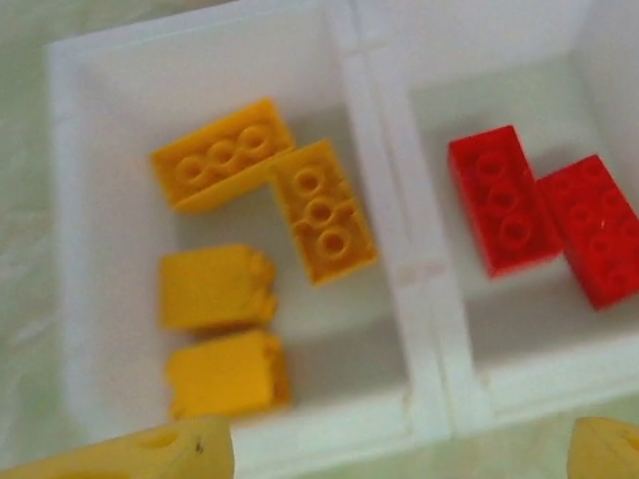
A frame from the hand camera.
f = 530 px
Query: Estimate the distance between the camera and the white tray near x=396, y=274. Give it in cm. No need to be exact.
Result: Approx. 17 centimetres
